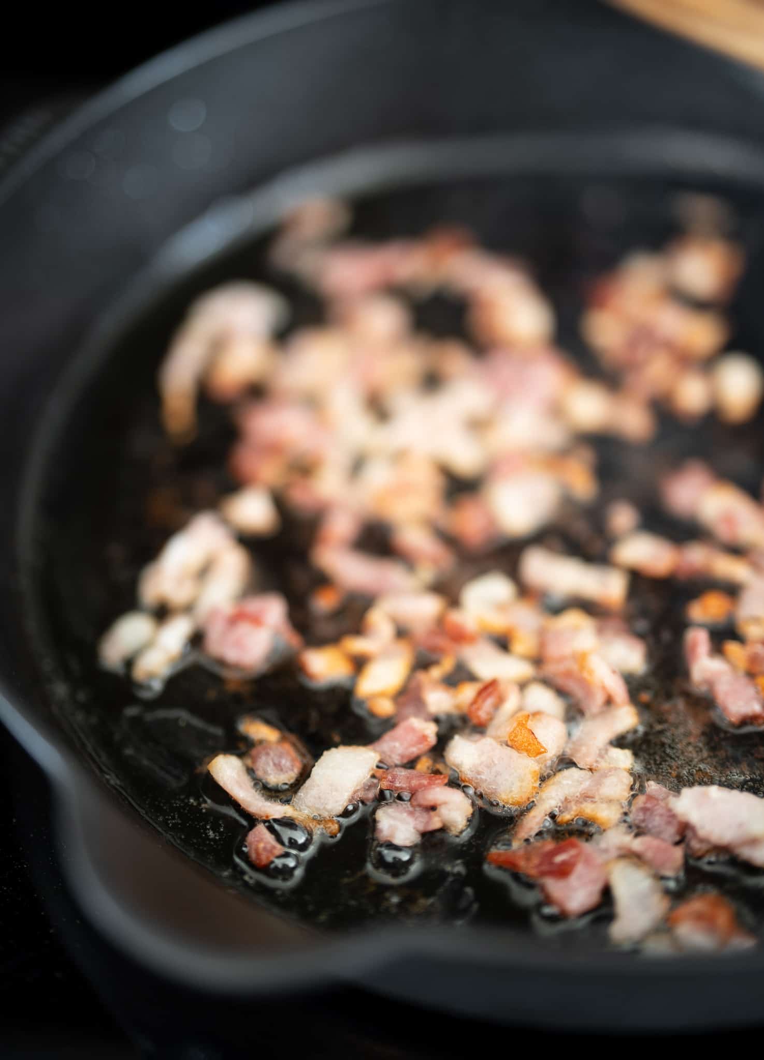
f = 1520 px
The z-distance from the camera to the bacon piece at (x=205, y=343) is 13.5 inches.
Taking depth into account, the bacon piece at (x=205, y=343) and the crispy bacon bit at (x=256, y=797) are 4.8 inches apart.
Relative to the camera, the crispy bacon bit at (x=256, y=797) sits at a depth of 10.2 inches.
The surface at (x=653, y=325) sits 13.3 inches from the camera.
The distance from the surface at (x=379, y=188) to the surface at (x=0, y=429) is 4.7 inches.
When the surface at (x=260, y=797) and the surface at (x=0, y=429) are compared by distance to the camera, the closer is the surface at (x=260, y=797).
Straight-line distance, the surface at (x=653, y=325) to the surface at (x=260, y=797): 5.7 inches.
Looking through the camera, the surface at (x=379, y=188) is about 15.2 inches away.
